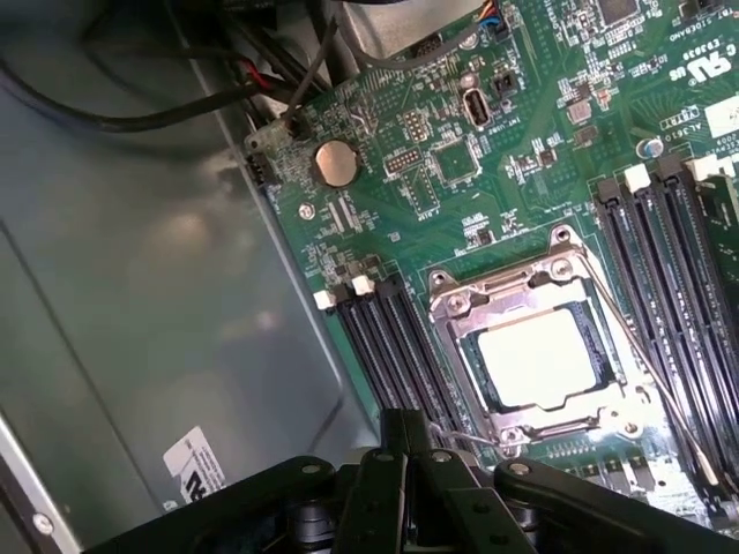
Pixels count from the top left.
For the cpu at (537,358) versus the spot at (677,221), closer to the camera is the spot at (677,221).
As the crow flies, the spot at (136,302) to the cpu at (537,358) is 16.2 cm.
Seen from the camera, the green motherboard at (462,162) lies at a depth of 19.6 cm.
